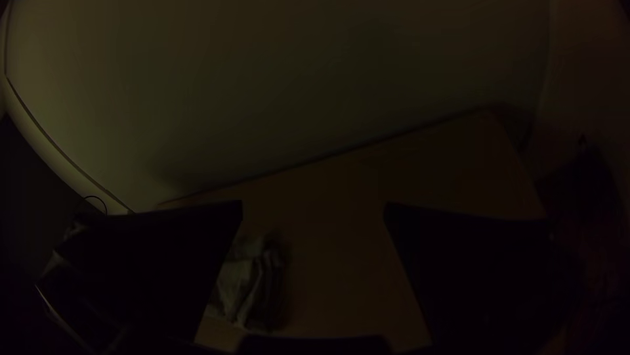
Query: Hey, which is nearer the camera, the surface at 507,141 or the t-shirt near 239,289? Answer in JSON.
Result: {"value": "surface at 507,141"}
